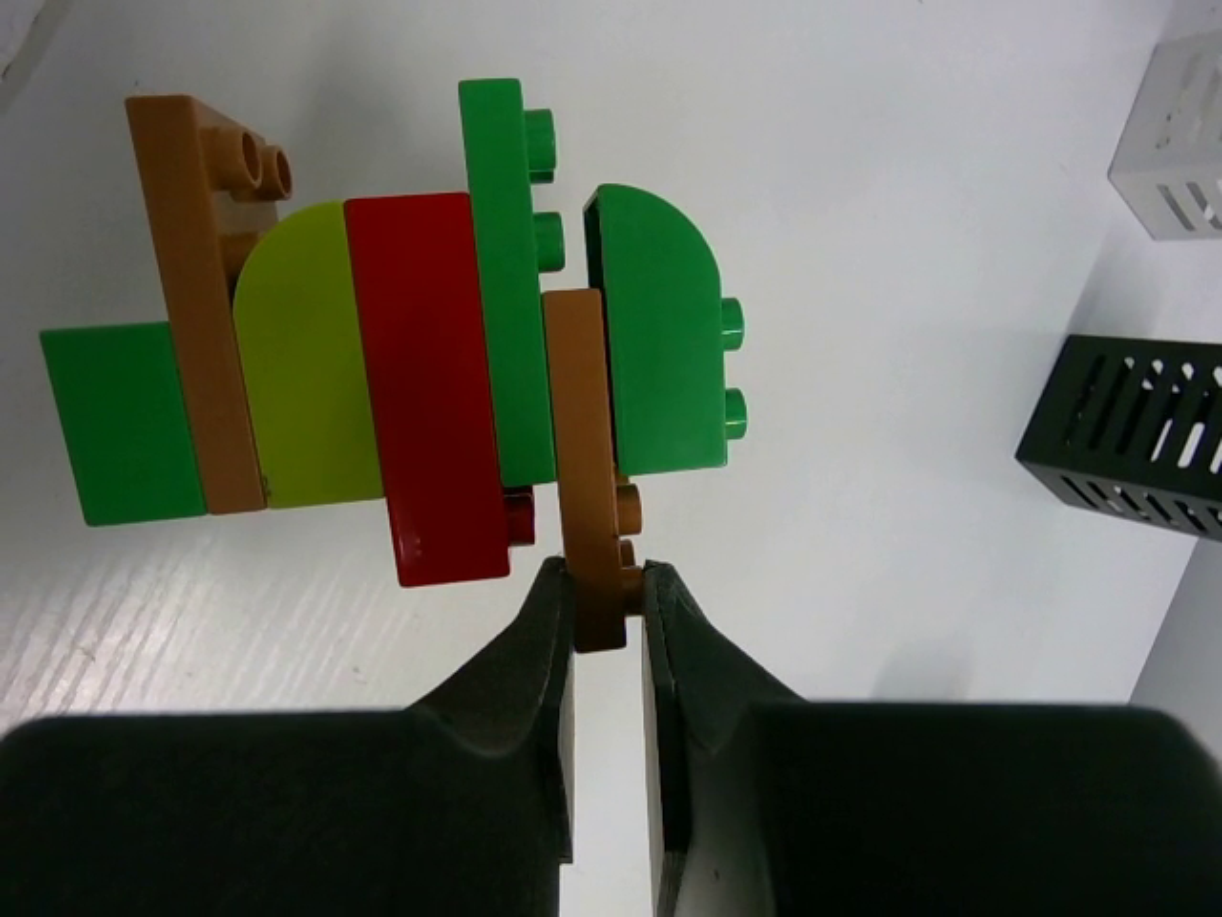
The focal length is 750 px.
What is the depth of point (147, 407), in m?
0.117
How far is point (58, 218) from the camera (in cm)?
15.6
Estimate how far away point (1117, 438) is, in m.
0.356
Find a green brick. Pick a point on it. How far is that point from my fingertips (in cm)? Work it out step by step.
Where the fingertips would meet: pixel (610, 577), depth ≈ 14.9 cm
Green brick: pixel (117, 386), depth ≈ 11.6 cm
Ahead = object depth - fingertip depth = 11.6 - 14.9 = -3.3 cm
Right of the fingertips ≈ -7.6 cm
Down from the fingertips ≈ -3.4 cm
Distance = √(ahead² + right² + down²) = √((-3.3)² + (-7.6)² + (-3.4)²) = 9.0 cm
